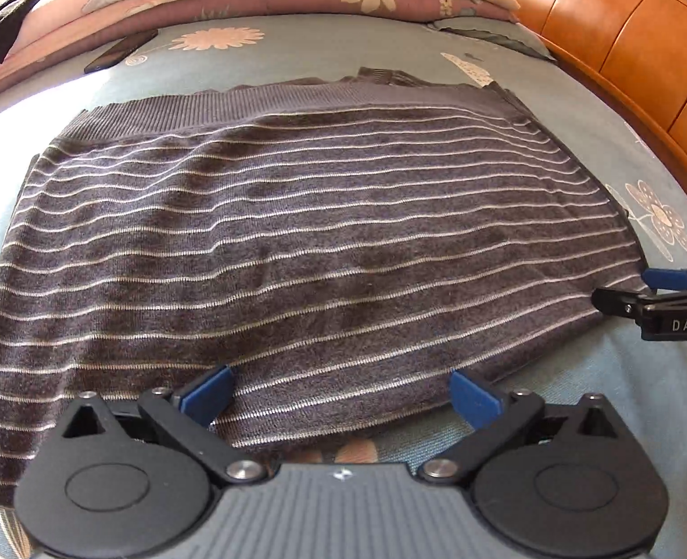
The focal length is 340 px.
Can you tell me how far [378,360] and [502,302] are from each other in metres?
0.081

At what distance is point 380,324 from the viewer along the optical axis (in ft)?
0.515

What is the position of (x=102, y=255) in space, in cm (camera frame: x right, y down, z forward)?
(-12.7, -1.4, 14.3)

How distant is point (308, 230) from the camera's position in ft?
0.576

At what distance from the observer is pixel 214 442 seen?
0.214 ft

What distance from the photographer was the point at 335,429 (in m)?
0.129

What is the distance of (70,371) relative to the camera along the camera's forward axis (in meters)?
0.113

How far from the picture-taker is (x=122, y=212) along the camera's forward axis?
15.9cm

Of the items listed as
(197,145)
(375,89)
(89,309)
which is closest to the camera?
(89,309)

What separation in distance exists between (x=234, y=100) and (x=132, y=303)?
0.635 feet

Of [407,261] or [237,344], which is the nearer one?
[237,344]

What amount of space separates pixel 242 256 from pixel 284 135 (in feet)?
0.358

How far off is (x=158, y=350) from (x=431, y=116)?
0.264m

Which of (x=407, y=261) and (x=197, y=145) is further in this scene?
(x=197, y=145)

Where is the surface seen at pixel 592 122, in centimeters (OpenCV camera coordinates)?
(45.9, -29.7, 44.0)

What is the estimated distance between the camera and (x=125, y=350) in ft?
0.416

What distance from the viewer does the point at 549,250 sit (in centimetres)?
19.8

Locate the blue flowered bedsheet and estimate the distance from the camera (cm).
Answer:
[300,48], 37.6 cm
